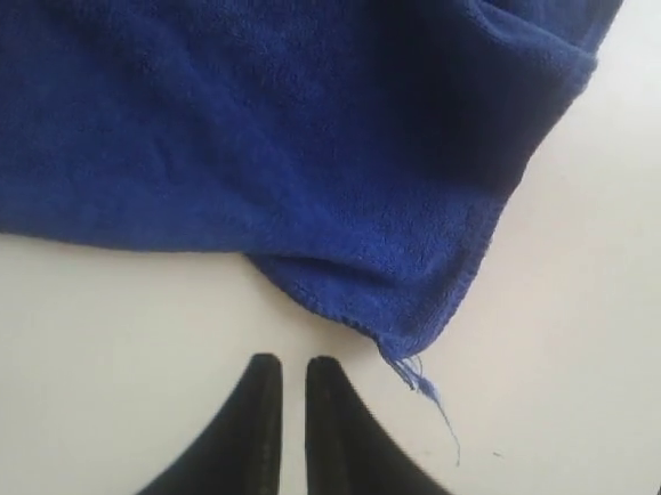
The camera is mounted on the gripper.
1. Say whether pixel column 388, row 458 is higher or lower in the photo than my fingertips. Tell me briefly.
In the photo, pixel column 388, row 458 appears lower than the fingertips.
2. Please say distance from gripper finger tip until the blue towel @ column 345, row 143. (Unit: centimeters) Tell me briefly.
Approximately 14.7 cm.
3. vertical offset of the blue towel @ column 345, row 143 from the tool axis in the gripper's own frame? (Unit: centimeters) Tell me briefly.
Move 3.0 cm up.
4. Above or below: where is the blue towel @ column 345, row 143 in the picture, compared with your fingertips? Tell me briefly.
The blue towel @ column 345, row 143 appears above the fingertips in the picture.
